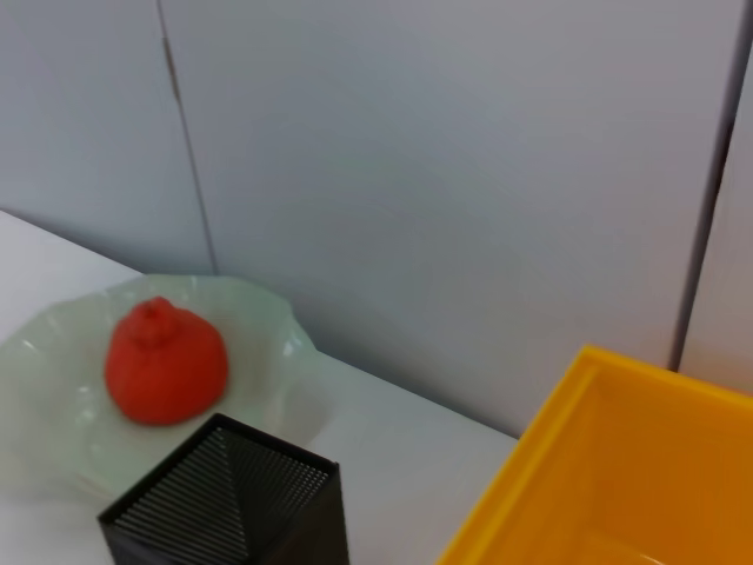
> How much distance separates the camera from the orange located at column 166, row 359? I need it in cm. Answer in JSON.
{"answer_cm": 46.3}
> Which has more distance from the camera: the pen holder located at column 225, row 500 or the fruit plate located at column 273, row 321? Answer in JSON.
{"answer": "fruit plate"}
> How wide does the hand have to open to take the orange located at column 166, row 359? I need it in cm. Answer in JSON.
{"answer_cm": 8.2}
